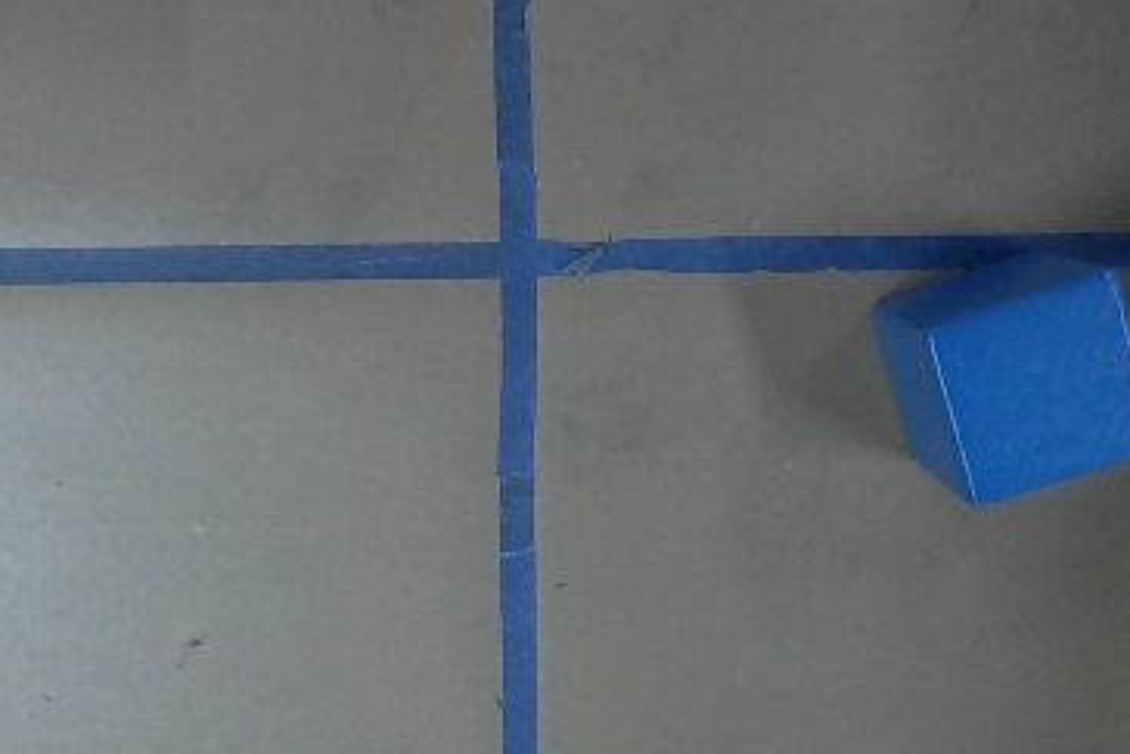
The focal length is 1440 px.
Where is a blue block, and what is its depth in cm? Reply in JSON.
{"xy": [1013, 367], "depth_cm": 35.2}
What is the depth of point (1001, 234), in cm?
39.8
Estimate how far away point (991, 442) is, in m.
0.35
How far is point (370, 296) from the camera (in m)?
0.40
